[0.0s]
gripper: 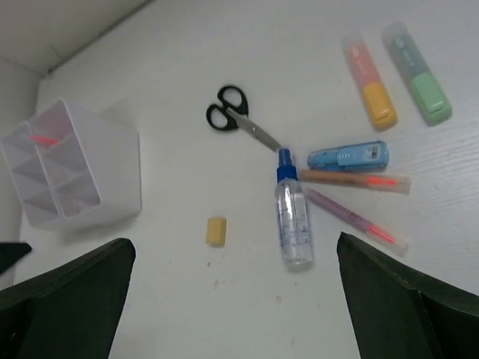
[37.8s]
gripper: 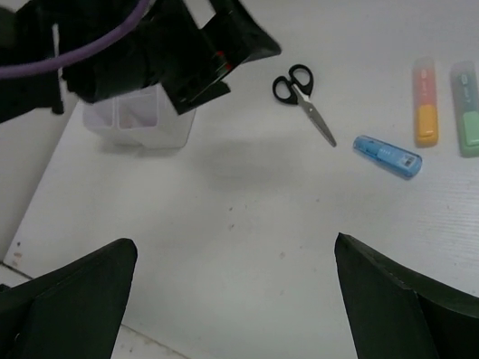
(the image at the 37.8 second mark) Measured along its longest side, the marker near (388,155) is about 3.4 in.
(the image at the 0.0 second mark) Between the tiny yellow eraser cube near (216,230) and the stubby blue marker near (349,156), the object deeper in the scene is the tiny yellow eraser cube.
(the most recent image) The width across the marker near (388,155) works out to 1.0 in.
